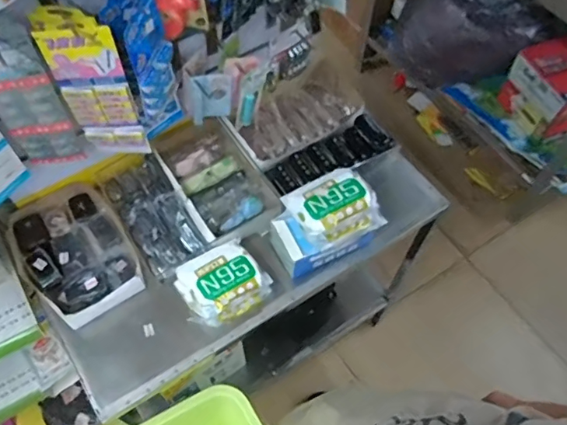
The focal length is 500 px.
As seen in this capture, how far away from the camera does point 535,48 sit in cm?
193.9

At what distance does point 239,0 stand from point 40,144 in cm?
41.4

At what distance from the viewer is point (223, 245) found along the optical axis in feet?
3.158

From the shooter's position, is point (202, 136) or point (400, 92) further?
point (400, 92)

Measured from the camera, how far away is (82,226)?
985mm

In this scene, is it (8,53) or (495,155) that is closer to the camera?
(8,53)

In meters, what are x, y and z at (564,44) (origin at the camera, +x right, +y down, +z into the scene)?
(0.979, -0.582, 1.899)

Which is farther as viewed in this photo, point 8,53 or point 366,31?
point 366,31

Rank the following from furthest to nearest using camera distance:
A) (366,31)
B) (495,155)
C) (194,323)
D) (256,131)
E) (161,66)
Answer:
(366,31) > (495,155) > (256,131) > (194,323) > (161,66)

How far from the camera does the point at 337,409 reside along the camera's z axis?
806 mm

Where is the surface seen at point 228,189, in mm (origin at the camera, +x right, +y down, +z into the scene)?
(-119, -46, 1055)

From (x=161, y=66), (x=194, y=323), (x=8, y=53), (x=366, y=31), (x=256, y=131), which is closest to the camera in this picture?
(x=8, y=53)

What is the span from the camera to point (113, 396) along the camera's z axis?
0.854 metres

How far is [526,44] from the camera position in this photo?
1.929 metres

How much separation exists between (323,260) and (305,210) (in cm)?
12.3

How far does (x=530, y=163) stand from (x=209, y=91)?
4.796ft

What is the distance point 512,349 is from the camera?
1.749m

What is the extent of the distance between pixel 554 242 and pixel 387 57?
993 mm

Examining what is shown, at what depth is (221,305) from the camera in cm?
88.6

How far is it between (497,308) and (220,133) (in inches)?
47.91

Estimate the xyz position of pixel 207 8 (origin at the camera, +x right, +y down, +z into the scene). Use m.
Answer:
(-0.127, -0.329, 0.841)

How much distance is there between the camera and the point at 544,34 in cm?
190.2

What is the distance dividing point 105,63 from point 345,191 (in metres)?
0.446
